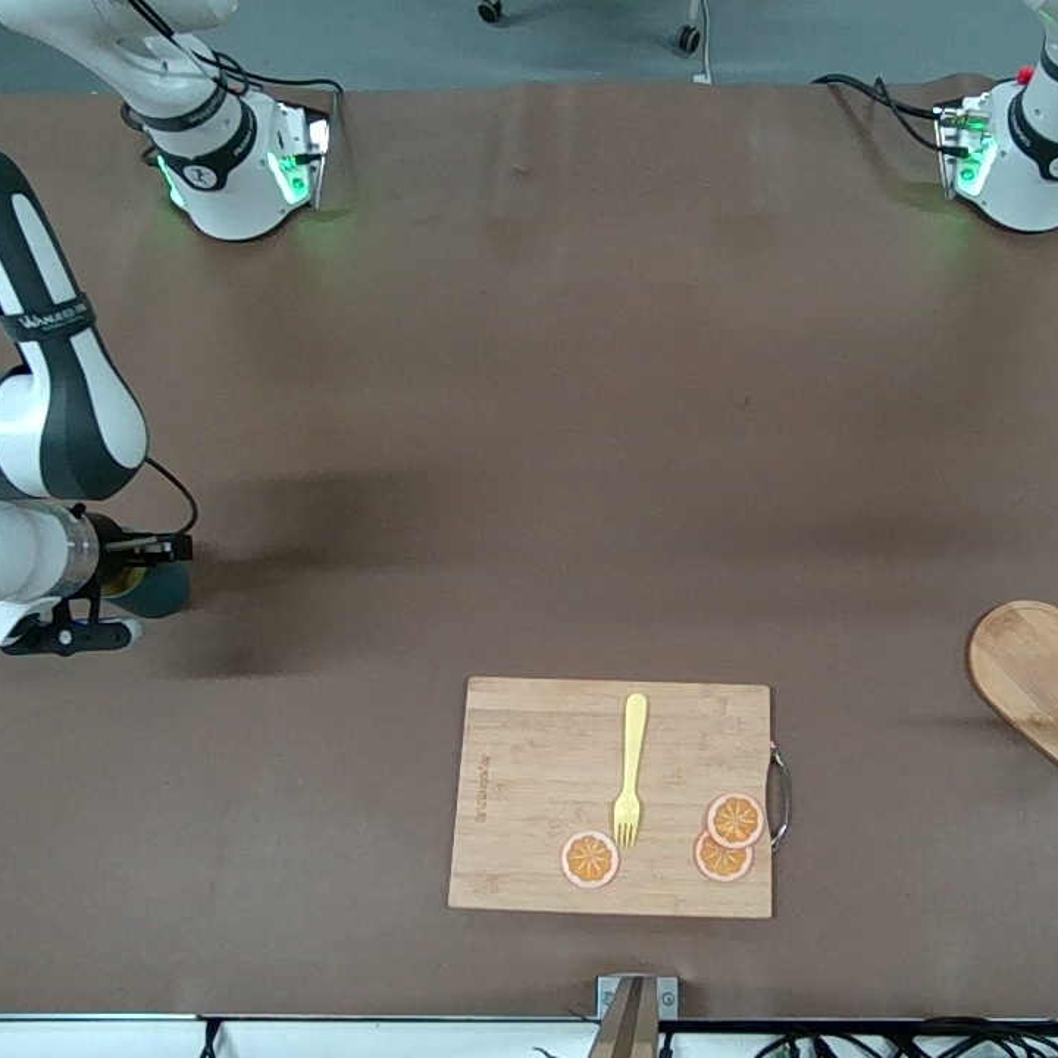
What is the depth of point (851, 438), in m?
1.175
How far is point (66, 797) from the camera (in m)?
1.041
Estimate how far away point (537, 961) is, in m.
0.978
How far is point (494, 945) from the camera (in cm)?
98.5
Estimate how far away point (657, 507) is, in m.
1.146
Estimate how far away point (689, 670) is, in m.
1.076
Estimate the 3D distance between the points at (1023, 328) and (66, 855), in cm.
126.2
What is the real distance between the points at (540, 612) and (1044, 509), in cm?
60.2
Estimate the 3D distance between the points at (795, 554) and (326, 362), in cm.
63.1
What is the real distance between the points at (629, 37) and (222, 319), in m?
1.656
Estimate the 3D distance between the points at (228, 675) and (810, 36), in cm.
218.0
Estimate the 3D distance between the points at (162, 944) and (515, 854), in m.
0.368
